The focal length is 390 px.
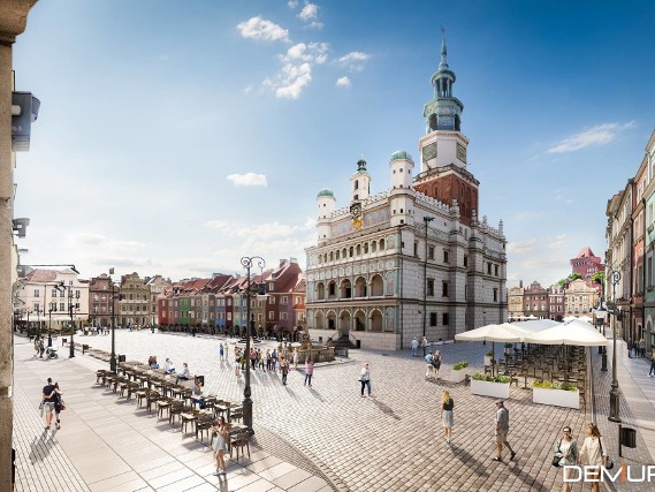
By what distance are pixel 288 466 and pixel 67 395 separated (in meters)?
14.9

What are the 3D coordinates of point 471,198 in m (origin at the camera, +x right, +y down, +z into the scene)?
(20.62, -6.77, 55.87)

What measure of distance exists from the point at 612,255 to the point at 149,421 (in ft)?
197

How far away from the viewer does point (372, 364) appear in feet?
98.0

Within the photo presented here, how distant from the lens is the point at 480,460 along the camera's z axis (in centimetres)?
1106

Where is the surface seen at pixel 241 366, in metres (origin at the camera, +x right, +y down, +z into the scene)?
(-5.66, 7.93, 25.72)

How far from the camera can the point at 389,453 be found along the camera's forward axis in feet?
38.2

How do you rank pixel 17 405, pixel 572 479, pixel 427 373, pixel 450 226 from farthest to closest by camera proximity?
pixel 450 226 → pixel 427 373 → pixel 17 405 → pixel 572 479

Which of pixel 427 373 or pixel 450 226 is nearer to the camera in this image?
pixel 427 373

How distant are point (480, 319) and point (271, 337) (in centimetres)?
3078

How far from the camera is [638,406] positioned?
54.4 feet

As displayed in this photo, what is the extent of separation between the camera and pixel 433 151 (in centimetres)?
5421

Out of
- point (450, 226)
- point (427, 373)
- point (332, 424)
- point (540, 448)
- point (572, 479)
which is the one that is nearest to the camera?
point (572, 479)

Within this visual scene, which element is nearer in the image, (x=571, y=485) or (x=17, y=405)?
(x=571, y=485)

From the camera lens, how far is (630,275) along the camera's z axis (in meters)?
37.0

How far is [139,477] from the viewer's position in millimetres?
10323

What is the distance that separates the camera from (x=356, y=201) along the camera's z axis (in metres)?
49.8

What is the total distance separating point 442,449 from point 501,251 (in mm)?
54837

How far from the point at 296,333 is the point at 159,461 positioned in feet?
159

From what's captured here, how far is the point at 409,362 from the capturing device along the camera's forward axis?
31.1 metres

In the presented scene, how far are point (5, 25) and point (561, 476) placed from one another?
43.8 ft

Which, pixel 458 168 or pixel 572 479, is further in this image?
pixel 458 168

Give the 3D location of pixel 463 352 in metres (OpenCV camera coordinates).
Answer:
(13.22, 10.28, 37.94)
